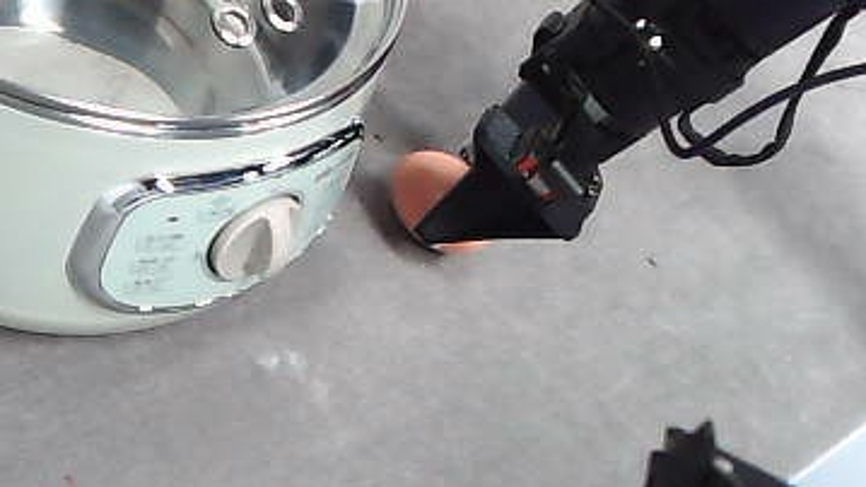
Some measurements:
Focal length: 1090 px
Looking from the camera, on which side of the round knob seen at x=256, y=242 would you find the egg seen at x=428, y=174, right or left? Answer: right
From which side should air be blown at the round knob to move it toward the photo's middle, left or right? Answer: left
